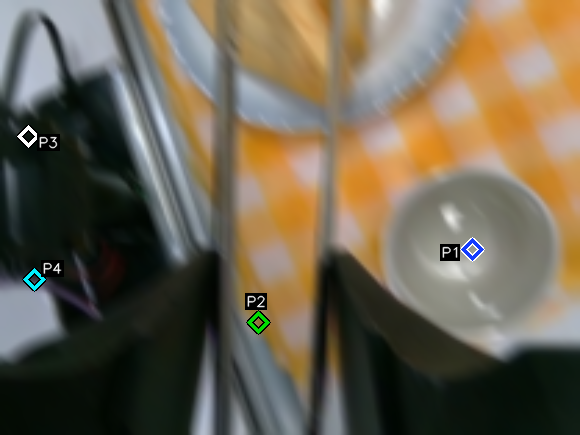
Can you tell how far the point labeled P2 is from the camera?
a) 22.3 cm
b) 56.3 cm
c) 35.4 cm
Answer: c)
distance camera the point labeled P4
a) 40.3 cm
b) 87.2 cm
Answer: a)
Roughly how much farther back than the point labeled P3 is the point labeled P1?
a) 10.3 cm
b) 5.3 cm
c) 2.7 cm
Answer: b)
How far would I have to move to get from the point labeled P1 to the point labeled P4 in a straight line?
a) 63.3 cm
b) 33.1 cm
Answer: b)
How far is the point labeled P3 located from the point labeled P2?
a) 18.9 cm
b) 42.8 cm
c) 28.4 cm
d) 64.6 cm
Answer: a)
